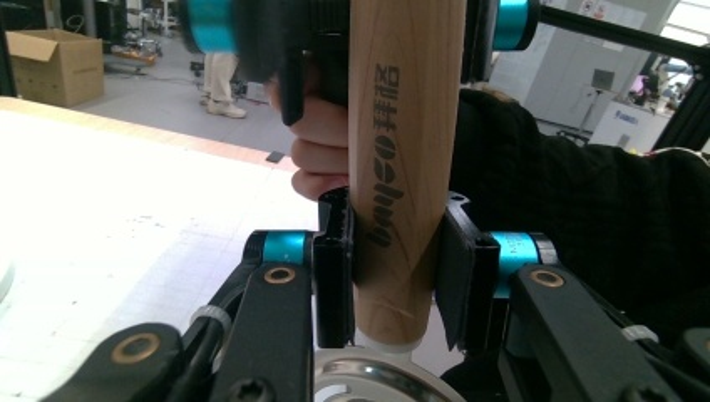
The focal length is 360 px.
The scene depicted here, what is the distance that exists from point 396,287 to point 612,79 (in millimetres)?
4374

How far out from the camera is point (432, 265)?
0.093m

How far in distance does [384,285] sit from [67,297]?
0.276 m

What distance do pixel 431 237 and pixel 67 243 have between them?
34.2 centimetres

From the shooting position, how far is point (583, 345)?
55mm

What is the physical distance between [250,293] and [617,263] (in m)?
0.324

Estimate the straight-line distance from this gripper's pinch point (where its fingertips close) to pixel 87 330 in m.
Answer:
0.240

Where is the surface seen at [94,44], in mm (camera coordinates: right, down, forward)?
(-1687, -1013, 2331)

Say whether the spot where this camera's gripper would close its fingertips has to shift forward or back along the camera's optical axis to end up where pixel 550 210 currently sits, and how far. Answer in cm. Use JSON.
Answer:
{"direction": "forward", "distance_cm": 16.5}

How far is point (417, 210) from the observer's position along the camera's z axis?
86mm

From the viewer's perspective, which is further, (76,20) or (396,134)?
(76,20)

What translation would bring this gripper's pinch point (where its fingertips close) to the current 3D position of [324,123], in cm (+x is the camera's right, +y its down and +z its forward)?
(-2.4, -4.4, 5.9)

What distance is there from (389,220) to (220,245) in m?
0.302

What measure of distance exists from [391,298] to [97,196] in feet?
1.302

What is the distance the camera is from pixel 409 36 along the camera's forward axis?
75 mm

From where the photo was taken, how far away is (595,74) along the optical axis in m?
3.557

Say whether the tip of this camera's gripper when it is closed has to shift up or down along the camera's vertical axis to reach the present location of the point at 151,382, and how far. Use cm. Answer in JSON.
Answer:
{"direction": "down", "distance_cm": 1.8}

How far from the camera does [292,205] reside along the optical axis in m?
0.454

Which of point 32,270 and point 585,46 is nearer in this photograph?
point 32,270

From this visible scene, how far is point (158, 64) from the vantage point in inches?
137.96

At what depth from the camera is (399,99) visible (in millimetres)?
79

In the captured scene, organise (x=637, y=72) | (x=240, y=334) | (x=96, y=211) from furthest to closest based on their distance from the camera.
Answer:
1. (x=637, y=72)
2. (x=96, y=211)
3. (x=240, y=334)

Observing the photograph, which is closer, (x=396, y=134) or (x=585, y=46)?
(x=396, y=134)

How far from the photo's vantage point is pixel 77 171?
0.409 metres

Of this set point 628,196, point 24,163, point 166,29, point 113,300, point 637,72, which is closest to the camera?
point 113,300

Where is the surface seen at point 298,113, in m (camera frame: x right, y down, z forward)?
(-0.022, -0.034, 0.142)

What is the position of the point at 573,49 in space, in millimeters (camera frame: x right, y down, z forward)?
(2159, -1499, 3569)
